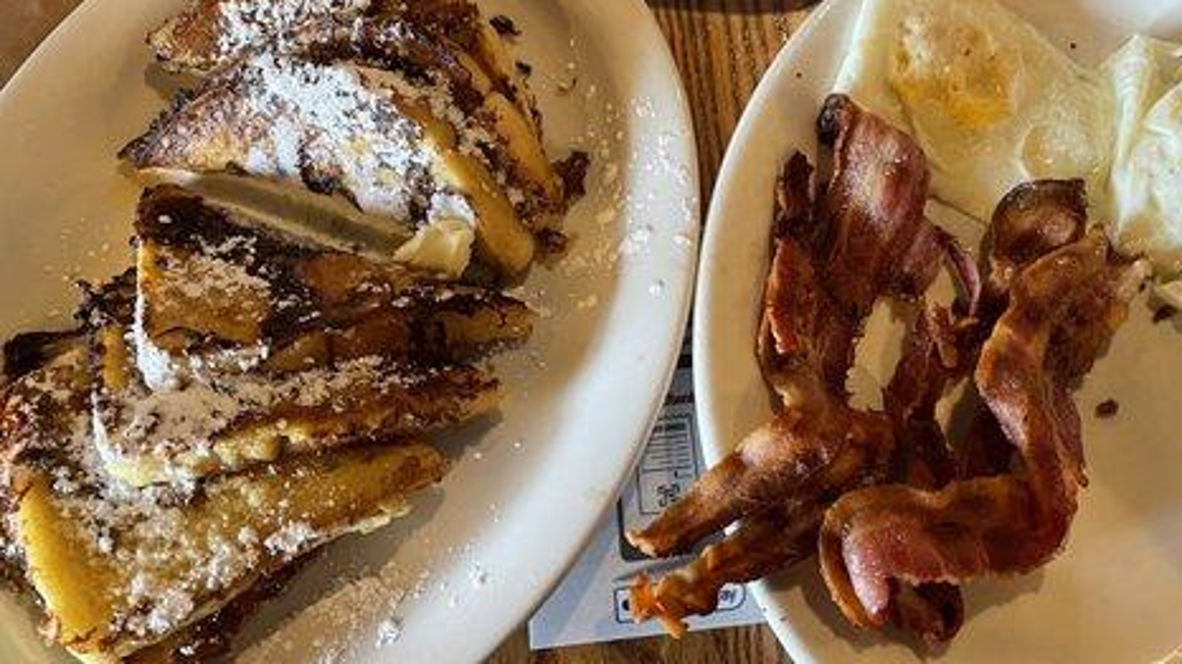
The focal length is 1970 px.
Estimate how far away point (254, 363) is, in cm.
54.4
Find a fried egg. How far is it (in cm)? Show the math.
Pixel: (975, 89)
Endpoints: (863, 8), (1104, 183)
Size in the image = sqrt((1104 - 863)**2 + (183 - 8)**2) = 298 px
Actual size ~ 8.9 cm
Distance from the camera = focal length * actual size / size in the image = 1970 * 8.9 / 298 = 58.8 cm
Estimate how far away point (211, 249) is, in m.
0.566
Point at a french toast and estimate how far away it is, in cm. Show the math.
Pixel: (366, 150)
Endpoints: (173, 105), (559, 206)
Size in the image = sqrt((559 - 173)**2 + (206 - 105)**2) = 399 px
Actual size ~ 11.7 cm
Distance from the camera = focal length * actual size / size in the image = 1970 * 11.7 / 399 = 57.8 cm
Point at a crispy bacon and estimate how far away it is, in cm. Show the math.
Pixel: (812, 376)
Endpoints: (681, 629), (899, 133)
Size in the image = sqrt((899 - 681)**2 + (629 - 133)**2) = 542 px
Actual size ~ 15.3 cm
Distance from the camera = focal length * actual size / size in the image = 1970 * 15.3 / 542 = 55.6 cm
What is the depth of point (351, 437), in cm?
54.3
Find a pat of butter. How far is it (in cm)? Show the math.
Pixel: (440, 247)
Endpoints: (394, 254), (473, 239)
Size in the image = sqrt((473 - 394)**2 + (254 - 239)**2) = 80 px
Actual size ~ 2.3 cm
Distance from the camera = focal length * actual size / size in the image = 1970 * 2.3 / 80 = 56.6 cm
